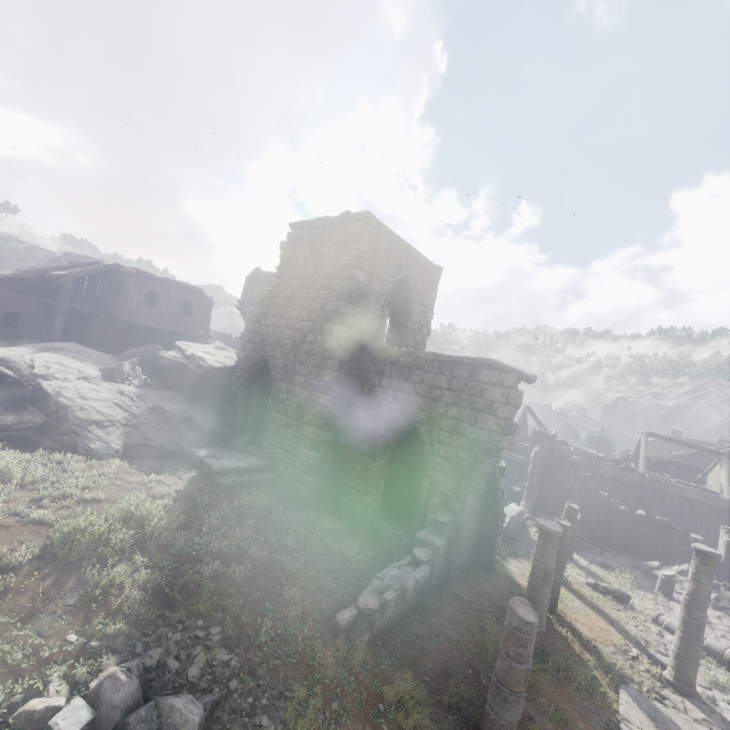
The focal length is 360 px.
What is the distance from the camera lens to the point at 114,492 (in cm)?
935

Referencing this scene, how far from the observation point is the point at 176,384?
16.5 m

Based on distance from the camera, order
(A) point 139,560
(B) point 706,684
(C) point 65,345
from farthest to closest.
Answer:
(C) point 65,345, (B) point 706,684, (A) point 139,560

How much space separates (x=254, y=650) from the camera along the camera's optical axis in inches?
255

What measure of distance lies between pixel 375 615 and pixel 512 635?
8.79 ft

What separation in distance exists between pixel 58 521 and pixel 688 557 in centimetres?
2731

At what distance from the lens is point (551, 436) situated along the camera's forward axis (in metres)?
23.5

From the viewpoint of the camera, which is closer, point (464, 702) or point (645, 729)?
point (464, 702)

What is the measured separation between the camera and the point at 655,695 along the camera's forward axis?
952 cm

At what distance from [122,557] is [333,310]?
29.8 ft

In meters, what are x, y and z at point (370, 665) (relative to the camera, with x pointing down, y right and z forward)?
(5.75, 0.10, 6.98)

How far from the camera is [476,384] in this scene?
10.8 meters

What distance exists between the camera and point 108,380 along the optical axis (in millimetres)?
15008

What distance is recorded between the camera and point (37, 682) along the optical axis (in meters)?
4.84

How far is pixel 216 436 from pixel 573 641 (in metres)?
14.1

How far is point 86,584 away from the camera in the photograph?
244 inches

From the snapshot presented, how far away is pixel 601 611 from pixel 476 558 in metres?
4.92

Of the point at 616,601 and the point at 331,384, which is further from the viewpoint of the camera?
the point at 616,601

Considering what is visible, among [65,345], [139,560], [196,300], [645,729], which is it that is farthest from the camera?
[196,300]

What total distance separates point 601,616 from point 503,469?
5.99 meters

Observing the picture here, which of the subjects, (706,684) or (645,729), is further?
(706,684)

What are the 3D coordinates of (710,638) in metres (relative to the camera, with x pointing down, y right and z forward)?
(9.84, 12.43, 13.15)

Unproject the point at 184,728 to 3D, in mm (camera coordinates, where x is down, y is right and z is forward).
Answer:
(4926, -2451, 4949)
